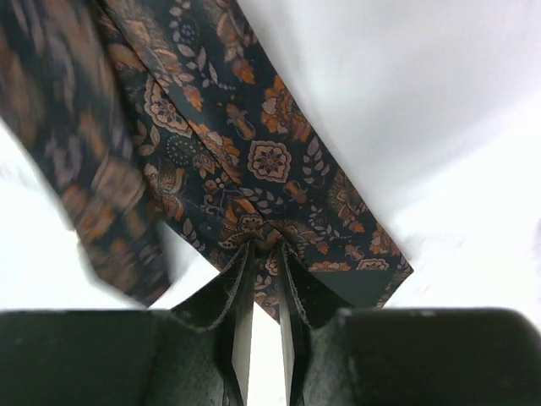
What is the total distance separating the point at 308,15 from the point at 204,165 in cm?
5.9

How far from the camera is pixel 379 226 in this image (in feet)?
0.506

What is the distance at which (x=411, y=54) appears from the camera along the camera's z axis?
10.8 cm

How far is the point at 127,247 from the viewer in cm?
13.5

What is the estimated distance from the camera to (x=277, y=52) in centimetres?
10.1

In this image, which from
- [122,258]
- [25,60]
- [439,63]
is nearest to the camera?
[25,60]

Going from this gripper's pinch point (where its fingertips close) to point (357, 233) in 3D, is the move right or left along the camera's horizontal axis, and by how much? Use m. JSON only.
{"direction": "right", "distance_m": 0.042}

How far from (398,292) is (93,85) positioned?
0.184m

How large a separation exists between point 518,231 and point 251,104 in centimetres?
16.5

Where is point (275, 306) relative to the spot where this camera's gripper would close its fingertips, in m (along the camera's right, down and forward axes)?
(0.006, 0.032, 0.022)

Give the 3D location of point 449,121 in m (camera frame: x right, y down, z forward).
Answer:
(0.070, -0.032, 0.127)

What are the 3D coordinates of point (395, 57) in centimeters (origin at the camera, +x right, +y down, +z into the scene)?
(4.2, -4.8, 10.8)

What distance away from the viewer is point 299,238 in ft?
0.481

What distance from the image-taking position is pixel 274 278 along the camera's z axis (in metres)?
0.158

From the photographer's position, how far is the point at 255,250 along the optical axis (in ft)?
0.482

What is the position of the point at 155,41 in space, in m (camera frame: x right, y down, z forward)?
(-0.032, -0.046, 0.093)

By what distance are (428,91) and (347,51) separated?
0.036 m

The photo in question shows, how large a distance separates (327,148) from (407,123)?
32 millimetres

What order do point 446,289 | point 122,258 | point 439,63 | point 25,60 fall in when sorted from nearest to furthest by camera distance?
1. point 25,60
2. point 439,63
3. point 122,258
4. point 446,289

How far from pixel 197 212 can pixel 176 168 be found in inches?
0.81

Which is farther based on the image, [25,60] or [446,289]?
[446,289]

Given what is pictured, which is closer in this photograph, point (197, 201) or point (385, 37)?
point (385, 37)

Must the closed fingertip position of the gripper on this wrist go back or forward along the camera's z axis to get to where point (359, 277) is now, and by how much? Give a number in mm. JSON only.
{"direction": "forward", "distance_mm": 21}

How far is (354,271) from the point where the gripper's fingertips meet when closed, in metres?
0.050

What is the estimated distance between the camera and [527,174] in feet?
0.498

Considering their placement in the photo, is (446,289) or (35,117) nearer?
(35,117)

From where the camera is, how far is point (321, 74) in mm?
108
